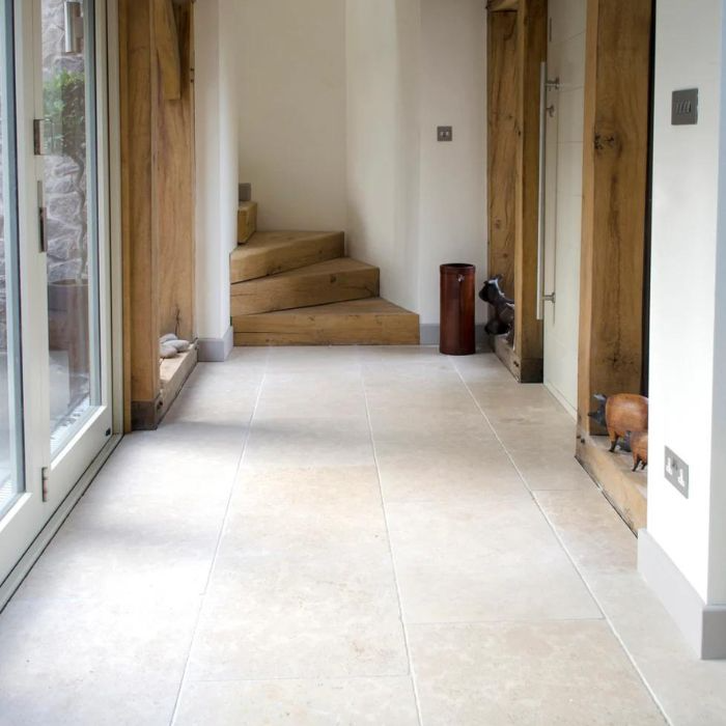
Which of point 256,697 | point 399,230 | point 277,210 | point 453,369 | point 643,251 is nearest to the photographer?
point 256,697

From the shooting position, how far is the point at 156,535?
12.0 feet

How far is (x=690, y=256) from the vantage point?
2.88m

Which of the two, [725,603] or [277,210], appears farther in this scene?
[277,210]

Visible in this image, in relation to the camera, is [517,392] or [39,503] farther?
[517,392]

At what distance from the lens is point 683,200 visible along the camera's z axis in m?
2.93

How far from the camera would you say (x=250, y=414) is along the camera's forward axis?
5379 mm

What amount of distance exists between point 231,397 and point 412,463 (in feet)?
4.94

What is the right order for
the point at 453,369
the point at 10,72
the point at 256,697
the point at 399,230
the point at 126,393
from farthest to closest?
the point at 399,230 → the point at 453,369 → the point at 126,393 → the point at 10,72 → the point at 256,697

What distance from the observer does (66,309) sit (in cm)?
411

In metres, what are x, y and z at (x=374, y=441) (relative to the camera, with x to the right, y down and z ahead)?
(0.05, 0.34, 4.88)

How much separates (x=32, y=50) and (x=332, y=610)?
75.2 inches

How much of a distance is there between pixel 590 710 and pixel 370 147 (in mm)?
6412

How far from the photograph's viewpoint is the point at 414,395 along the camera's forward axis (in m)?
5.77

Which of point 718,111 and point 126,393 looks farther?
point 126,393

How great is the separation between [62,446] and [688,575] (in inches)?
88.6

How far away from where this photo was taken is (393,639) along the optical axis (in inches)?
113

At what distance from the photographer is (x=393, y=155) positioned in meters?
7.83

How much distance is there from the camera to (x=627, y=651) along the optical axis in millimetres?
2791

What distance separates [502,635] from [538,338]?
3.33 meters

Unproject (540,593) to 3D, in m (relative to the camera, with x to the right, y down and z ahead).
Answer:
(0.50, 0.65, 3.17)

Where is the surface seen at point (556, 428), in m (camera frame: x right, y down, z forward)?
(0.87, 0.29, 5.06)

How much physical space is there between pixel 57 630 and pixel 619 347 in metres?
2.35
